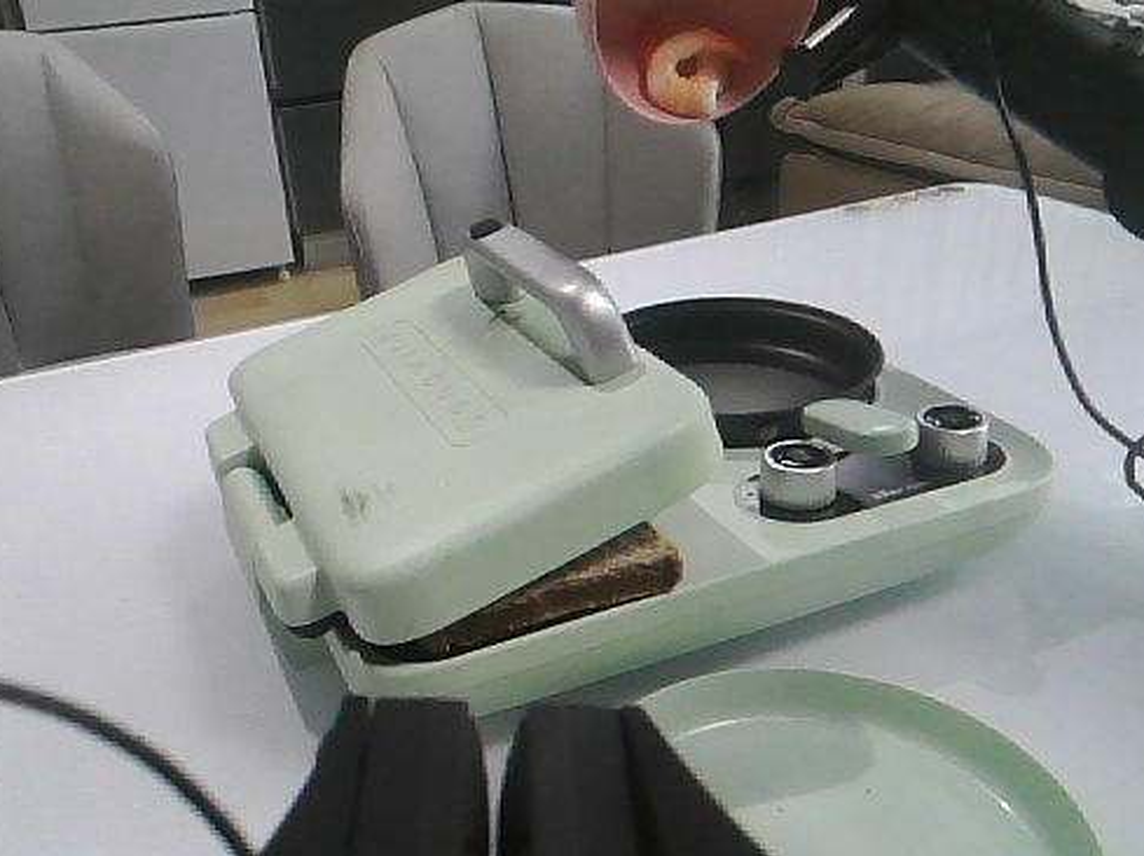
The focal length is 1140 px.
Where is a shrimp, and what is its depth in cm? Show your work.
Pixel: (686, 68)
Edge pixels: (656, 47), (721, 89)
Size in the image = sqrt((721 - 656)^2 + (89 - 47)^2) = 77 px
True size: about 3.8 cm
Distance from the camera = focal length * true size / size in the image = 1140 * 3.8 / 77 = 56.3 cm
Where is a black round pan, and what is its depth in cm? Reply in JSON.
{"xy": [766, 356], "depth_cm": 67.3}
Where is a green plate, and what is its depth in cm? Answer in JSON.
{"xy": [911, 817], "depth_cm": 42.1}
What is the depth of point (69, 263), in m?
1.65
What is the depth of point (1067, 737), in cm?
46.2
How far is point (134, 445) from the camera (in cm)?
75.0
